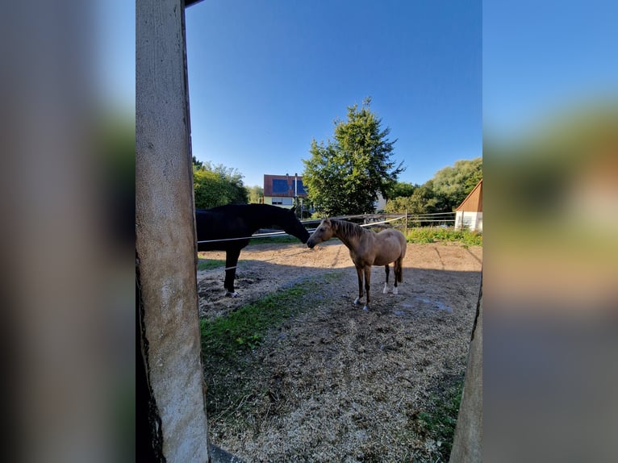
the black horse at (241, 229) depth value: 3.02 m
